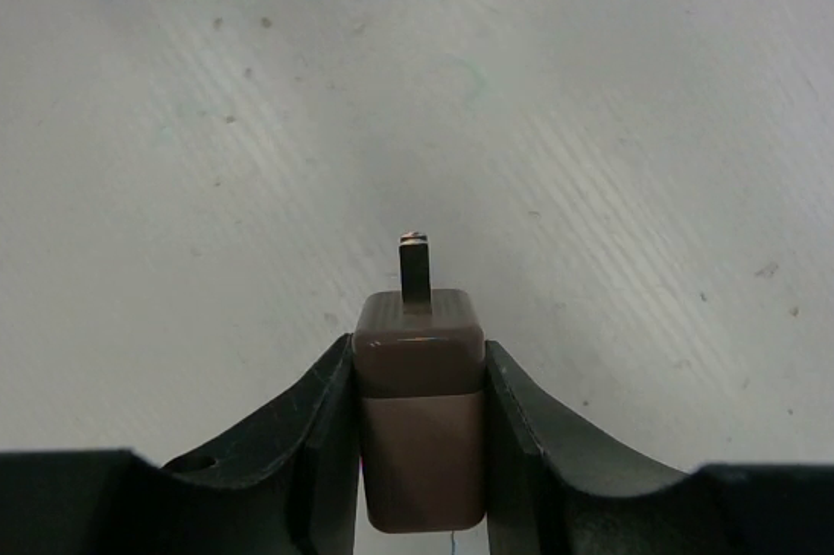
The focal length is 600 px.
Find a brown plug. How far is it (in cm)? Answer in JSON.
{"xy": [417, 344], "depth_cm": 11.6}
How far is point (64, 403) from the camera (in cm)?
20.6
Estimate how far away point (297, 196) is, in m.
0.189
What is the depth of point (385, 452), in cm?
8.0
